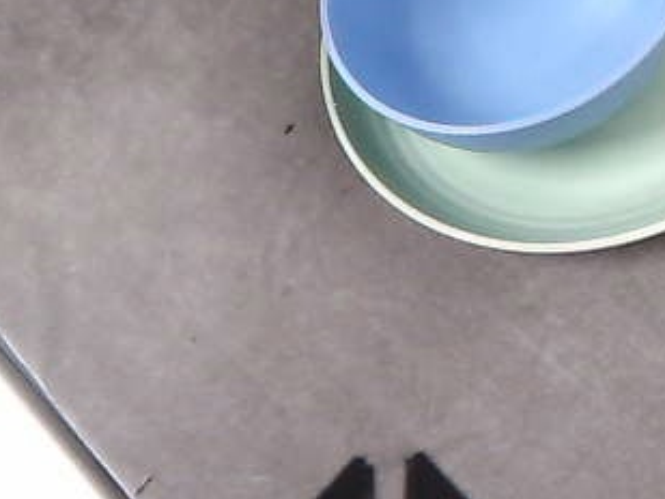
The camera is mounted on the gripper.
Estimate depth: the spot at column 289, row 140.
The spot at column 289, row 140 is at a depth of 16.4 in.
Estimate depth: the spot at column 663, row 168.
The spot at column 663, row 168 is at a depth of 13.5 in.
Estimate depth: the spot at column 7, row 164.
The spot at column 7, row 164 is at a depth of 18.7 in.
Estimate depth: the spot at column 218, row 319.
The spot at column 218, row 319 is at a depth of 15.6 in.
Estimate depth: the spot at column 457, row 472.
The spot at column 457, row 472 is at a depth of 13.2 in.
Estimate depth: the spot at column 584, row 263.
The spot at column 584, row 263 is at a depth of 13.6 in.
